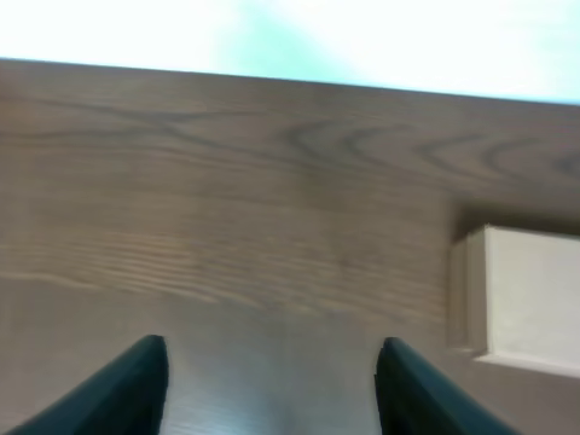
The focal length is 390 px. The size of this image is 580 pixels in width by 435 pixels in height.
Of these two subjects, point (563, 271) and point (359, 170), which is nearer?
point (563, 271)

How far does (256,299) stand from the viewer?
1.701ft

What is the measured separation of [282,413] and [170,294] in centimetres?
20.7

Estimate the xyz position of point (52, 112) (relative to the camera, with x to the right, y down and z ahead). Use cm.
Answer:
(-38.0, -16.7, 60.4)

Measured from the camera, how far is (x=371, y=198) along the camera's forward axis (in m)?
0.564

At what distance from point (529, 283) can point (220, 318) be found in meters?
0.360

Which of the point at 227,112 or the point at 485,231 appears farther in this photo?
the point at 227,112

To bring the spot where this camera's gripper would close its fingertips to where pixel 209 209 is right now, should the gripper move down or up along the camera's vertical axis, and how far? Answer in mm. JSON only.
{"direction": "up", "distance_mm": 45}

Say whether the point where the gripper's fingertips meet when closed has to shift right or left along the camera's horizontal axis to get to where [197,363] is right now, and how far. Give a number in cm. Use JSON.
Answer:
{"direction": "left", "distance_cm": 11.2}

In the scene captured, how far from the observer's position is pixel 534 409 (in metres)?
0.482

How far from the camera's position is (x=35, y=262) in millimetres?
529

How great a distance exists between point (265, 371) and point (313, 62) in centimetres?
43.7

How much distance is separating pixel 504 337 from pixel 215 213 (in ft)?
1.239

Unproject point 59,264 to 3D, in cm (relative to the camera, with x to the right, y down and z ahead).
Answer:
(-32.2, 6.5, 52.9)

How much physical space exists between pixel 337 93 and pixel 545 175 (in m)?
0.323

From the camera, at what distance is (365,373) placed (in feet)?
1.614

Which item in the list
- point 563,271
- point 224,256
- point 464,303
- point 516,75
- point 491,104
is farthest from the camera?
point 491,104

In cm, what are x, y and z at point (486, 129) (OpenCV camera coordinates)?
(29.2, -13.1, 59.9)

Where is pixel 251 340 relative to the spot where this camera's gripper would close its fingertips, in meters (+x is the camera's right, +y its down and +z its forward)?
(-0.044, 0.124, 0.407)

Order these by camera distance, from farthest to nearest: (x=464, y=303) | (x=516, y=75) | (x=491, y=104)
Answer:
(x=491, y=104), (x=516, y=75), (x=464, y=303)

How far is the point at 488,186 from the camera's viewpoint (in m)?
0.571

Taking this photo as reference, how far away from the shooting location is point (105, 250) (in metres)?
0.536

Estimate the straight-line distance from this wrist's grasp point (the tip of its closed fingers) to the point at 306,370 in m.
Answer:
0.428

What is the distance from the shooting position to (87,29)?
0.553 metres

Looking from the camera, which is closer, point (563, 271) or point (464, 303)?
point (563, 271)

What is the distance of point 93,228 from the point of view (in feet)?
1.790

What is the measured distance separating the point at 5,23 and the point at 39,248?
0.338 meters
